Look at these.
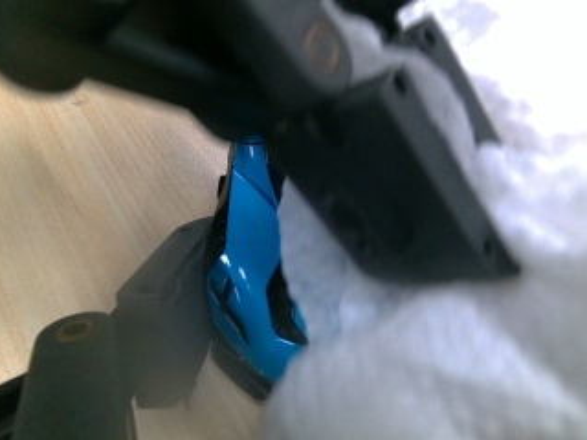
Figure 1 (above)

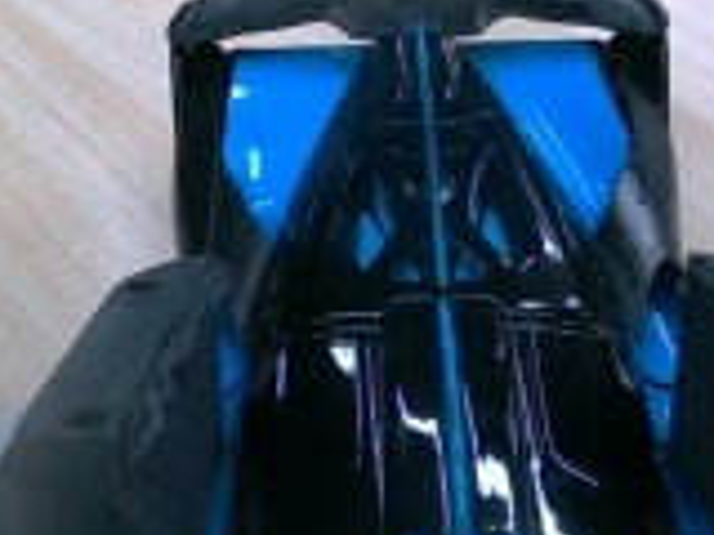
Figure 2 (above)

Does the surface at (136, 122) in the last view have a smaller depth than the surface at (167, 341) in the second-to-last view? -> no
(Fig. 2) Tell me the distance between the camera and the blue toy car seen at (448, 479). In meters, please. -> around 0.081 m
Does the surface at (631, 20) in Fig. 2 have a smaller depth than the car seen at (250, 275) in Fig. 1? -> no
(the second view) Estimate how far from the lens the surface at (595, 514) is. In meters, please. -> around 0.081 m
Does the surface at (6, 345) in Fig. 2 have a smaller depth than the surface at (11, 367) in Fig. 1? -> no
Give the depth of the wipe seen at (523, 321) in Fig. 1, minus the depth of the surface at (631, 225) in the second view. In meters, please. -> -0.049 m
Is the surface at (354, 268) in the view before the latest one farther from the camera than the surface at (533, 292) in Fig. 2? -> no
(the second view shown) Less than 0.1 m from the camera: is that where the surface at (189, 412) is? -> yes
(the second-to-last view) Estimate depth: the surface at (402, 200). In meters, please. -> around 0.049 m
